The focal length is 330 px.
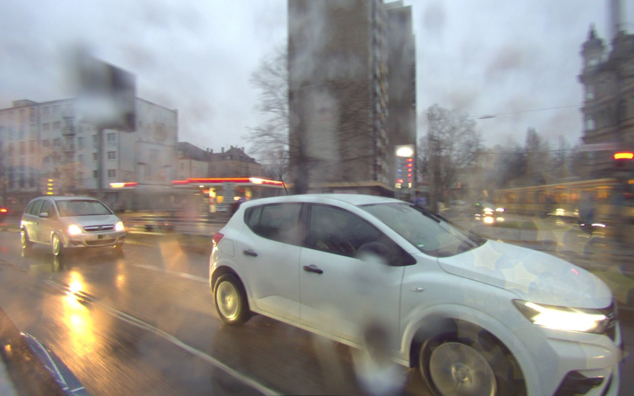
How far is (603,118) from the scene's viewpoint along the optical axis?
4058 cm

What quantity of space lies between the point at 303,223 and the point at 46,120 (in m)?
70.8

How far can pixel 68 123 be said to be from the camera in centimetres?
5454

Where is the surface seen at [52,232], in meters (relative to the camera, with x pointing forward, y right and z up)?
(9.09, -7.16, -0.97)

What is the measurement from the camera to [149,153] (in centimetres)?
1242

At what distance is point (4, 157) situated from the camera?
5972 cm

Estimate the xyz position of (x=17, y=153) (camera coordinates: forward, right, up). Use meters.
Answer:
(58.77, -52.57, 7.43)

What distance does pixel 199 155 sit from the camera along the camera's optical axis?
13162mm

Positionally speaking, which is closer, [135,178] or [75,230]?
[75,230]

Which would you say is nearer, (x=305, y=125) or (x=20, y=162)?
(x=305, y=125)

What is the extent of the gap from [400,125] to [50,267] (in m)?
15.0

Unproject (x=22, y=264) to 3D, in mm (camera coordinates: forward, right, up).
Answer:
(7722, -6780, -1540)

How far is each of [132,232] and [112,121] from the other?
15.2ft

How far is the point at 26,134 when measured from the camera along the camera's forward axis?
190ft

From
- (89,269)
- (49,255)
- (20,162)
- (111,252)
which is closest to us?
(49,255)

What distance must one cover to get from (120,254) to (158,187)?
2.73 m

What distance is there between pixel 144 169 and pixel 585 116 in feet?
170

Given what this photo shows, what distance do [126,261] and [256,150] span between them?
1817 cm

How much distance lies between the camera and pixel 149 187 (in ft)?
40.8

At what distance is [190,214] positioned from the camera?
13.1m

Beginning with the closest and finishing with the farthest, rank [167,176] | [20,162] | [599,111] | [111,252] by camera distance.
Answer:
[111,252], [167,176], [599,111], [20,162]

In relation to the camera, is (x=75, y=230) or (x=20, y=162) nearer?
(x=75, y=230)

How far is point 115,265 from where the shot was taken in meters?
11.8
